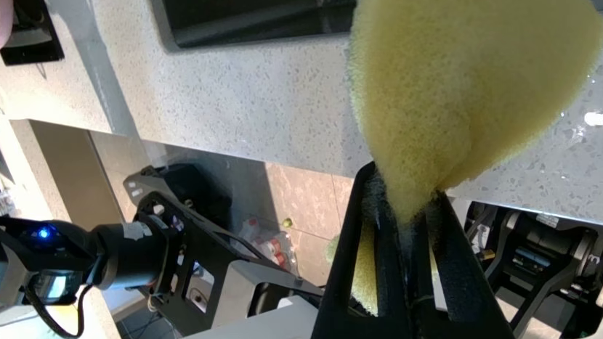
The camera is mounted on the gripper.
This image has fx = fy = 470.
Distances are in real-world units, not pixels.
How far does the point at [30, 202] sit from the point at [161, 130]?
My estimate is 915mm.

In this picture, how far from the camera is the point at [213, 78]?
Maybe 440mm.

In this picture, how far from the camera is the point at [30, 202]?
1280mm or so.

